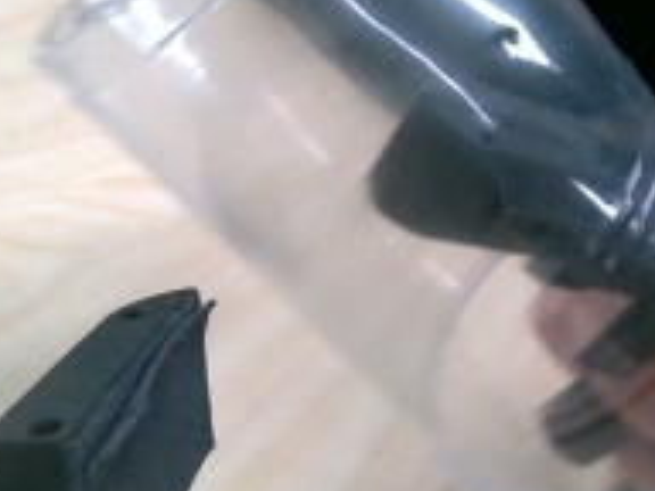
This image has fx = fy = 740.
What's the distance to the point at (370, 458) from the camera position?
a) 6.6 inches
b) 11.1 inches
b
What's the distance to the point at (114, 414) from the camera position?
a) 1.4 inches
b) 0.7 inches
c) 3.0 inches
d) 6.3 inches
c
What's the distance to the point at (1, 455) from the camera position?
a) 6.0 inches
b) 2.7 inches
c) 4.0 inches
b
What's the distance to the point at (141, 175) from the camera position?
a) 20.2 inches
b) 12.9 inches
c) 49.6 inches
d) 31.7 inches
b
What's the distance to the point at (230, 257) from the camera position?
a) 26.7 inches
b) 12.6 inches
b
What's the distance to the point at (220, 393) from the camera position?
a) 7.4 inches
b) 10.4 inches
b
